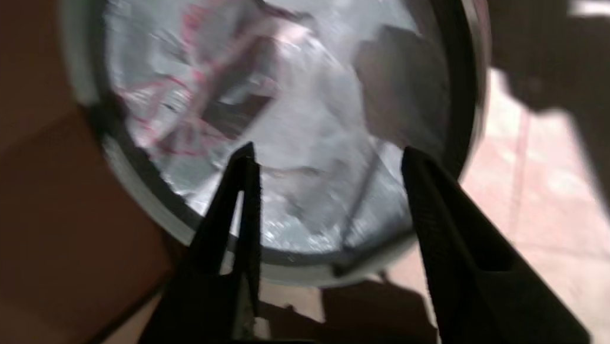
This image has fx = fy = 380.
Input: Where in the image do you see the bin, and how far from the camera (in cm)? Format: JSON
Output: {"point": [467, 76], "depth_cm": 18}
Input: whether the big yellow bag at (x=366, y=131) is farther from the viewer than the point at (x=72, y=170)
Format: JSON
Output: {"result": null}
Input: If I'm looking through this camera, how far away is the point at (x=92, y=228) (cm)? Round it. Format: JSON
Output: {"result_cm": 63}
